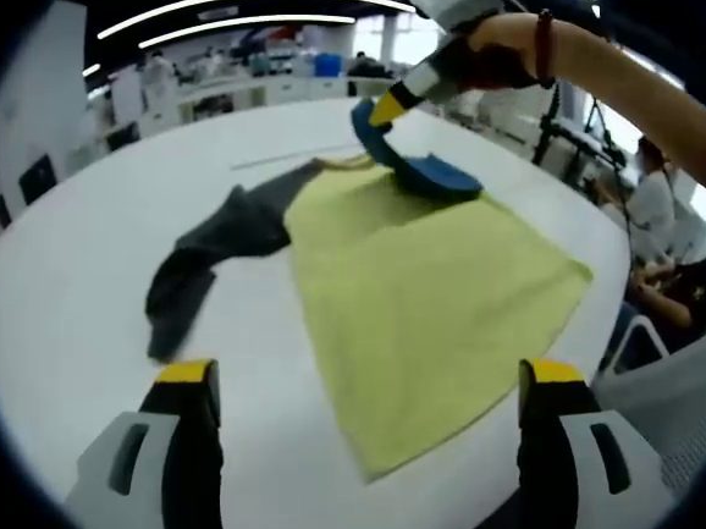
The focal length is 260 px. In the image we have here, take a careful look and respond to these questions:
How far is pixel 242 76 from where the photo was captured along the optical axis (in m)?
4.029

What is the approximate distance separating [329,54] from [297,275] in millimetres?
2716

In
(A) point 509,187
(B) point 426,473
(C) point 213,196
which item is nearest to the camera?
(B) point 426,473

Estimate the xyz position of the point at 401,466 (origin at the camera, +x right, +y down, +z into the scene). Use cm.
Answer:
(2.9, 13.3, 13.1)

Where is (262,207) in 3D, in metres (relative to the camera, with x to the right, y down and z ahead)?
(-0.118, -0.073, 0.315)

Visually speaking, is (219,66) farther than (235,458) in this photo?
Yes

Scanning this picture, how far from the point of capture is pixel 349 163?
0.430 metres

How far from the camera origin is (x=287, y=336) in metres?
0.201

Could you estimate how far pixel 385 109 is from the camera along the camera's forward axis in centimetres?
21.1

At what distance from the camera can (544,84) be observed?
0.479ft

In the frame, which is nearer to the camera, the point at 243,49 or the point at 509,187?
the point at 509,187

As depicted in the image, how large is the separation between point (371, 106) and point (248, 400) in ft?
0.988

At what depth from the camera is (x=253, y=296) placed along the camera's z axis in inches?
8.94

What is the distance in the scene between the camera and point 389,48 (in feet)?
14.065

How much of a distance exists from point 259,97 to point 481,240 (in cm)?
255.2

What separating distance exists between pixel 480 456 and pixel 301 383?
0.143 metres

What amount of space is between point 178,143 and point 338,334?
2.421 feet

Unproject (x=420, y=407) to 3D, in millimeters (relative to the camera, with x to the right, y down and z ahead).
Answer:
(47, 103, 161)

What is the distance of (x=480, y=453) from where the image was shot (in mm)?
131

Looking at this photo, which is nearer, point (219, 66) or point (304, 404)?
point (304, 404)

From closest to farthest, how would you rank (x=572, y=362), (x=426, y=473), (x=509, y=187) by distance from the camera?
(x=426, y=473), (x=572, y=362), (x=509, y=187)

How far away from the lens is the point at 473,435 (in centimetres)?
14.3

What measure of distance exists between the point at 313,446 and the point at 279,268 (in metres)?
0.170
